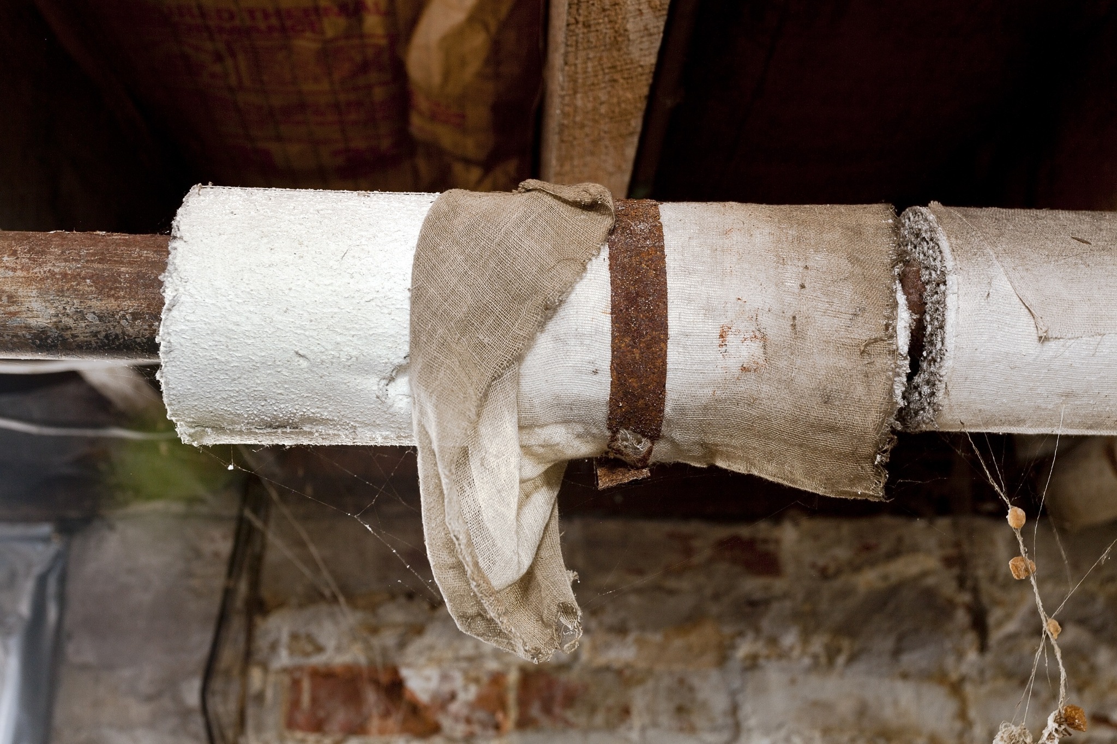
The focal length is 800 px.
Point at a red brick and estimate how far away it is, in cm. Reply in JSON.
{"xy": [354, 703], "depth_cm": 71.9}
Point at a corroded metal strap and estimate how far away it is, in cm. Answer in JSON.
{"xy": [636, 331], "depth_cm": 36.6}
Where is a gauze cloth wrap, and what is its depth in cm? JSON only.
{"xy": [550, 372], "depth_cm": 37.0}
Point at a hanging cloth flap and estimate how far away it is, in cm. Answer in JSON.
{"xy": [477, 401], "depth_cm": 35.7}
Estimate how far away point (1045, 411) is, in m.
0.395
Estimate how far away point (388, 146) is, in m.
0.692
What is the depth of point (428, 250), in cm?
36.7
